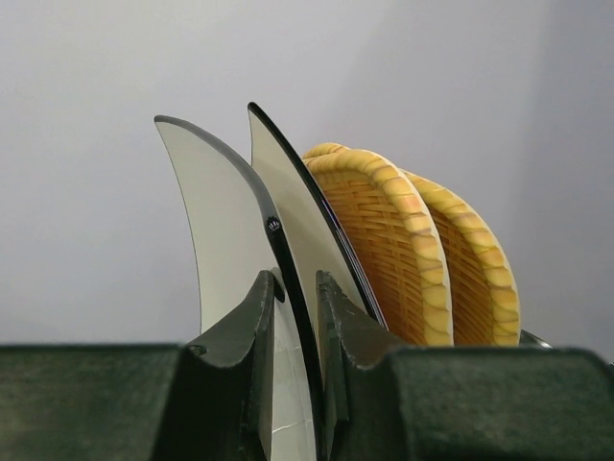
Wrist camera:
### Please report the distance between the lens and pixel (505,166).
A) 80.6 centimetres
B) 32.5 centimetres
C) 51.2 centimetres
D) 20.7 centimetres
C

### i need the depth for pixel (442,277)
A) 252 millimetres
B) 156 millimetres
B

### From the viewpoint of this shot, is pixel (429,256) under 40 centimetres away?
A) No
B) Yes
B

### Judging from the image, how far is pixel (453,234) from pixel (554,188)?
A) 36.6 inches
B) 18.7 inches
B

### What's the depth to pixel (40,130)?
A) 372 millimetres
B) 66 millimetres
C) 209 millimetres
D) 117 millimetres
A

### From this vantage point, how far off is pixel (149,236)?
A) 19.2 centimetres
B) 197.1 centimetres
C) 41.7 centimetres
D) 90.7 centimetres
C

